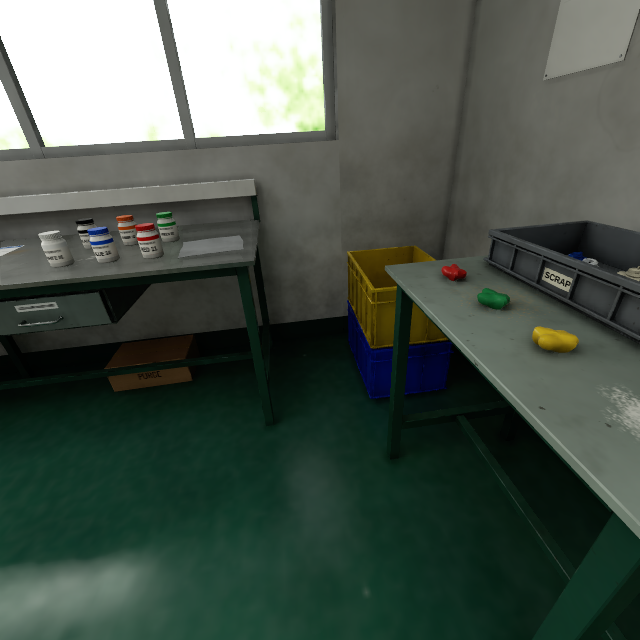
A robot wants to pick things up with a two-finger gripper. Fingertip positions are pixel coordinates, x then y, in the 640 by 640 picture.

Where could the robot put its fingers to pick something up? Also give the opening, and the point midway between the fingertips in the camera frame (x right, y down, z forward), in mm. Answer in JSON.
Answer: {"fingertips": [[525, 340], [582, 351]], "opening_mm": 81, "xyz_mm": [398, 43, 548]}

